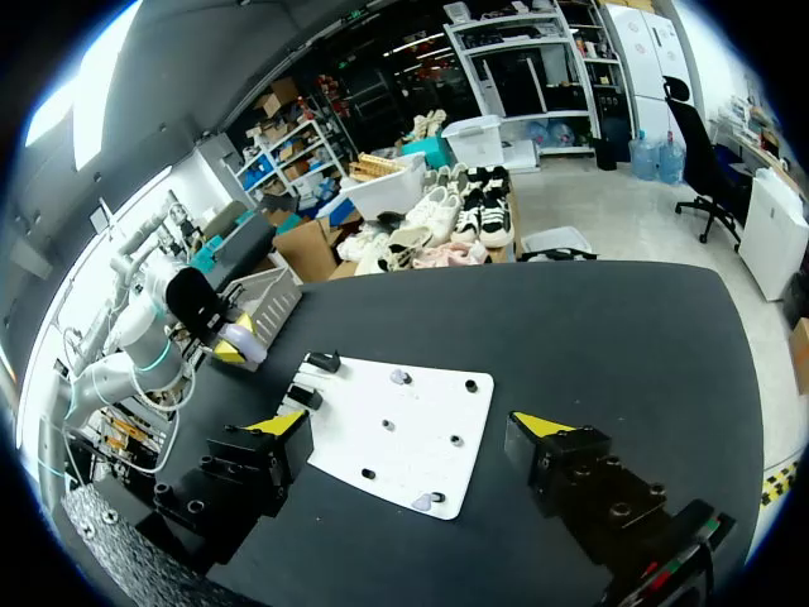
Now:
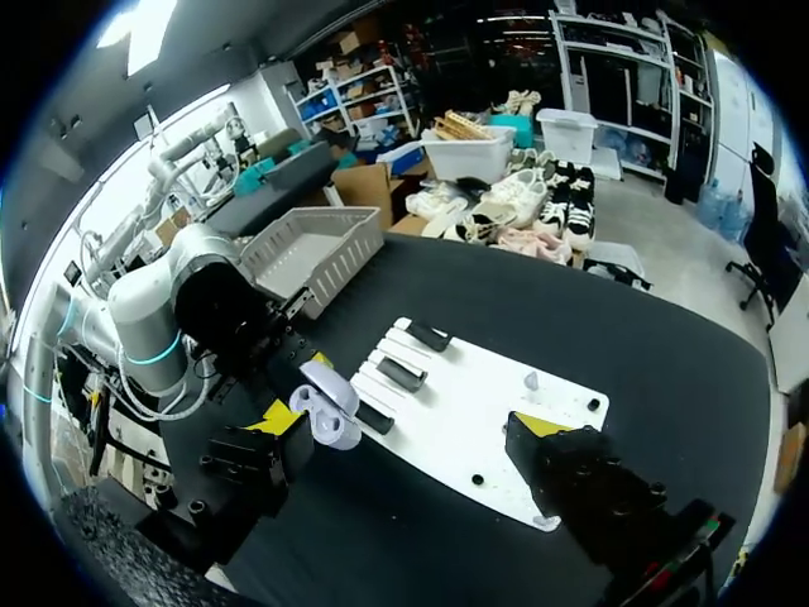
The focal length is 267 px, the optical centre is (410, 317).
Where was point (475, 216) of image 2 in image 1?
[391, 247]
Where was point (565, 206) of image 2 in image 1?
[477, 210]
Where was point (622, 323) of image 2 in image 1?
[505, 299]
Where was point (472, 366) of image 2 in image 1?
[359, 377]
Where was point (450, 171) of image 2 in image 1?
[373, 210]
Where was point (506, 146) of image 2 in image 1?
[417, 171]
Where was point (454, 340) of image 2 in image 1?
[343, 360]
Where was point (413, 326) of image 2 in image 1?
[311, 357]
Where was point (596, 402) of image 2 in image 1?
[470, 383]
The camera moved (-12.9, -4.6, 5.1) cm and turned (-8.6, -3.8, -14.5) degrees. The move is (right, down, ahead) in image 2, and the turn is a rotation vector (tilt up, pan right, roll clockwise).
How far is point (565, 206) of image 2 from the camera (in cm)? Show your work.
Same point in image 1: (477, 210)
Lens distortion: too large to triangulate
Depth by eye ≈ 71.7 cm
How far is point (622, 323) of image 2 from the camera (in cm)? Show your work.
Same point in image 1: (505, 299)
Lens distortion: too large to triangulate
Depth by eye ≈ 27.9 cm
